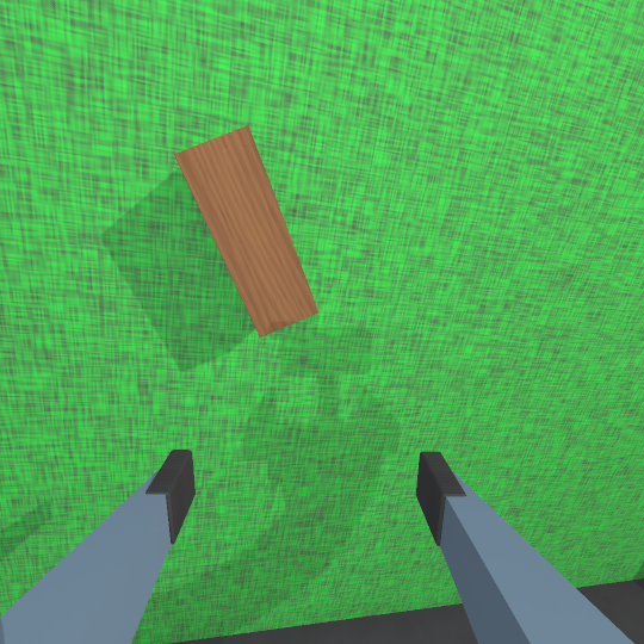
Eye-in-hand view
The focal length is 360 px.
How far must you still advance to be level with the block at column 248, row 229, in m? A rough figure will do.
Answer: 0.14m.
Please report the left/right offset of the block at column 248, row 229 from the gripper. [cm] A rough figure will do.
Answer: 4cm left.
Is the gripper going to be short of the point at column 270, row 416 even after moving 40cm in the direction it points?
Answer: No.
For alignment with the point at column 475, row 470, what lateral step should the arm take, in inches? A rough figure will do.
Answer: 8in right.
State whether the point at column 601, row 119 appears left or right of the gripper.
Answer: Right.
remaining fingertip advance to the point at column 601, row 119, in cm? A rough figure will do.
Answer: 27cm.
